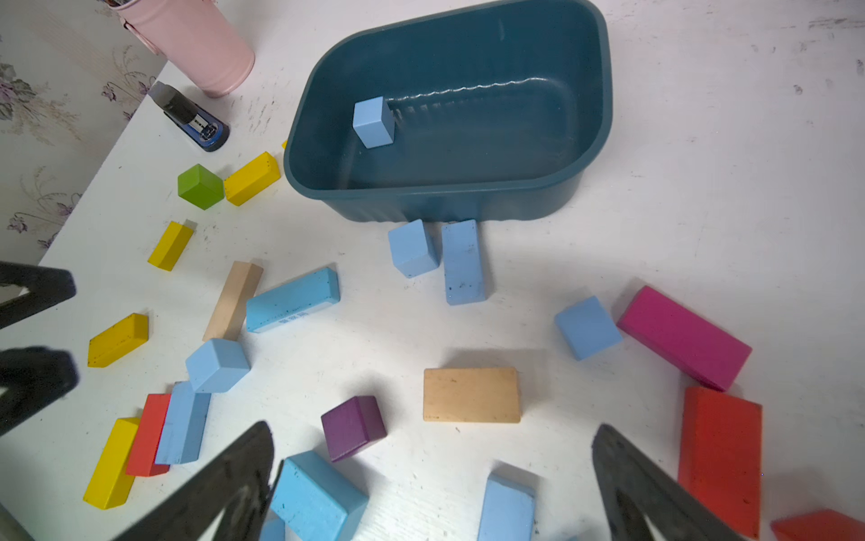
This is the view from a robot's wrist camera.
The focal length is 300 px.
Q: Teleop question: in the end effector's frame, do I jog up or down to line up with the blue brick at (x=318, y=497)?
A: Down
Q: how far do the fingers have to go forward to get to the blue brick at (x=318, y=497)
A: Around 5.1 cm
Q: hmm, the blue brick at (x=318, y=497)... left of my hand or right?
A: Left
